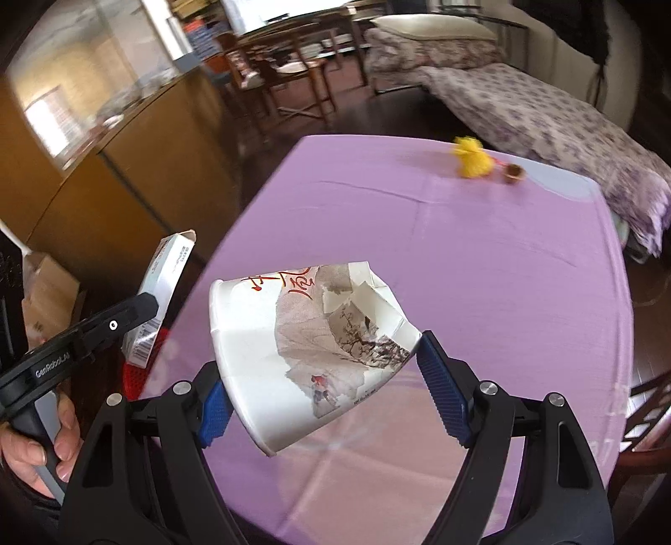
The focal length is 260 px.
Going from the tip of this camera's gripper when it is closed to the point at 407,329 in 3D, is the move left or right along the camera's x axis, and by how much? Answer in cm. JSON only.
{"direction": "right", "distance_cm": 3.0}

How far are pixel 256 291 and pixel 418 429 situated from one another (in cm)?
14.6

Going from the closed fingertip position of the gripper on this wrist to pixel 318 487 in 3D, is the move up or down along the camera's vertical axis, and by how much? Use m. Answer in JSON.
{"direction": "down", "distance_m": 0.129}

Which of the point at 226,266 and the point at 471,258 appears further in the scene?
the point at 226,266

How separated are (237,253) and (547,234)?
13.75 inches

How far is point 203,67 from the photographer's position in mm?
977

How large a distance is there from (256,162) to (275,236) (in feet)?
4.277

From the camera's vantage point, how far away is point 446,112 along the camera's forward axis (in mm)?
1242

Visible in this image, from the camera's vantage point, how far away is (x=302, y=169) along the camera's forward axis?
1.135ft

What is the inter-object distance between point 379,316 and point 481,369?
4.62 inches

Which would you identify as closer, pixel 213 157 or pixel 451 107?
pixel 451 107

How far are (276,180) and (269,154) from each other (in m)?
1.228

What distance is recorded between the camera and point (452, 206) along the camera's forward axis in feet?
0.814

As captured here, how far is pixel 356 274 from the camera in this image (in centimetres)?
12.9

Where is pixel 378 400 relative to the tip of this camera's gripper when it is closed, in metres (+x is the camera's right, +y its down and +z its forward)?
(0.030, 0.061, 0.041)

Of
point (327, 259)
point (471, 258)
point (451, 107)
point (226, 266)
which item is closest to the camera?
point (471, 258)

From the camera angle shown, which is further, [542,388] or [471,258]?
[471,258]

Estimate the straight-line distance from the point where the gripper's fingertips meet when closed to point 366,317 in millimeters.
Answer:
26

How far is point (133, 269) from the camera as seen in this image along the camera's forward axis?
0.605 metres

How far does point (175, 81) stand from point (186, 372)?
1072 mm

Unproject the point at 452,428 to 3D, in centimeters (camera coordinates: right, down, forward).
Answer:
(4.0, 5.5, 7.0)

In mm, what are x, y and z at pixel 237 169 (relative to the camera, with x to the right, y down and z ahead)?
(-548, -542, 1269)

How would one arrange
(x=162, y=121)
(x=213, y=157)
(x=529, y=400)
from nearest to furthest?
(x=529, y=400) → (x=162, y=121) → (x=213, y=157)

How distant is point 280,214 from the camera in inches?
11.96

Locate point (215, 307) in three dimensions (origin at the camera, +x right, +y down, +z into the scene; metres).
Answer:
(-0.053, 0.017, 0.103)

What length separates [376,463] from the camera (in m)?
0.145

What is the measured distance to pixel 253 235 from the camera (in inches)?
11.68
